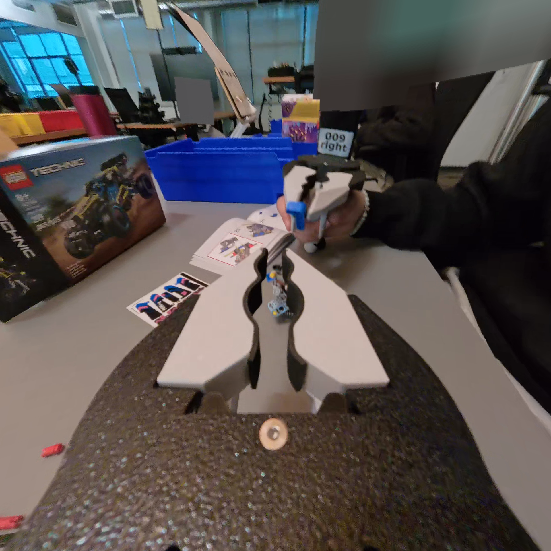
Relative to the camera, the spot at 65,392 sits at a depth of 186mm.
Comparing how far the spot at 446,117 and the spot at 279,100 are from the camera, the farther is the spot at 279,100.
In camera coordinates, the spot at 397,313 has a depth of 242mm.
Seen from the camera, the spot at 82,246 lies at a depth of 296mm.
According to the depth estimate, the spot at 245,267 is 115mm from the camera.
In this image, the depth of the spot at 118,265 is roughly 328mm.
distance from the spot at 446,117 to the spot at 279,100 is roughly 4729mm
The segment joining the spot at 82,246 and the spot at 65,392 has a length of 188mm.
